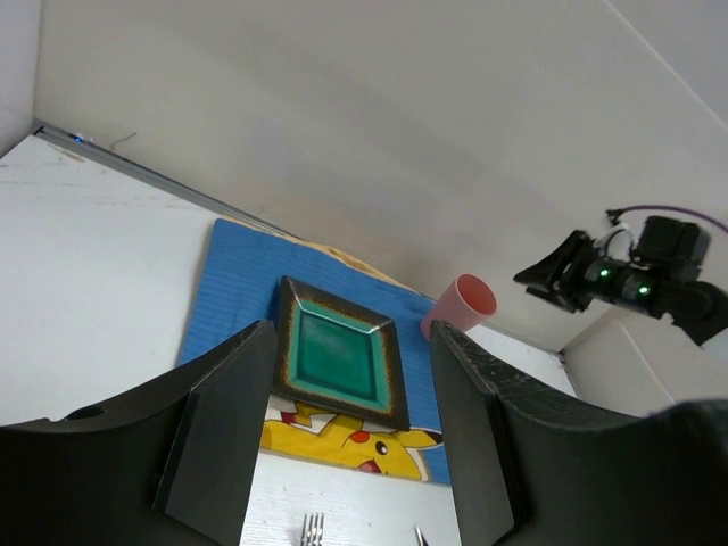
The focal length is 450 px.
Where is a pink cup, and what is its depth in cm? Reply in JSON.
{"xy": [466, 304], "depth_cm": 76.9}
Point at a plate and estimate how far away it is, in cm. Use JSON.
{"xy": [339, 363], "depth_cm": 62.4}
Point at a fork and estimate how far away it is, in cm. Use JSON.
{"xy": [314, 526], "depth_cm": 45.7}
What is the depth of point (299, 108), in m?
0.657
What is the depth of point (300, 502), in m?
0.466
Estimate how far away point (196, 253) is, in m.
0.629
